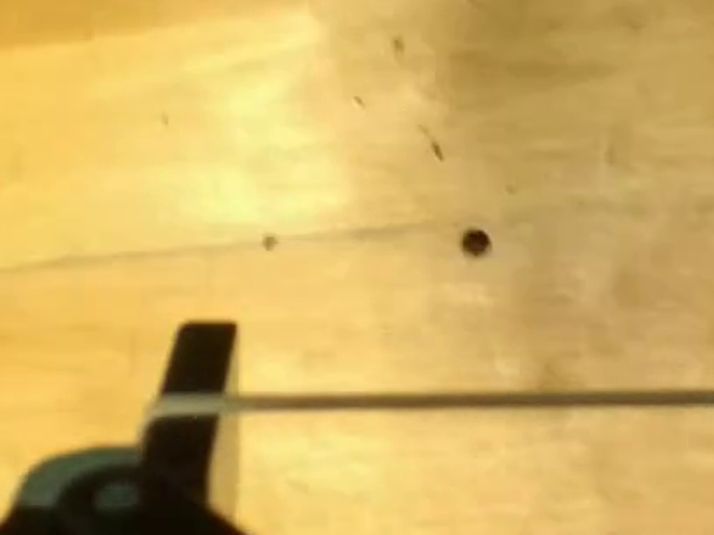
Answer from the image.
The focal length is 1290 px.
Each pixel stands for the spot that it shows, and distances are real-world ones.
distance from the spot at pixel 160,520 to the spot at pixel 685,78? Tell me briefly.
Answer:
Roughly 308 mm.
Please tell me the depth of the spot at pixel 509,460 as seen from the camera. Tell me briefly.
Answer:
438 mm from the camera.
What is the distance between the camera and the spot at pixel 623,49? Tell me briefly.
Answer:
About 384 mm from the camera.
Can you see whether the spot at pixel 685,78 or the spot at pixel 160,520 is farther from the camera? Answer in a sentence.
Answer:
The spot at pixel 685,78 is the more distant one.
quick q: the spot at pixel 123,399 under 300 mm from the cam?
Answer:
No.
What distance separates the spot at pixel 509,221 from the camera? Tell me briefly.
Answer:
Roughly 407 mm.
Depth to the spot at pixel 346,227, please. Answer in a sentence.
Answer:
It's roughly 417 mm from the lens.
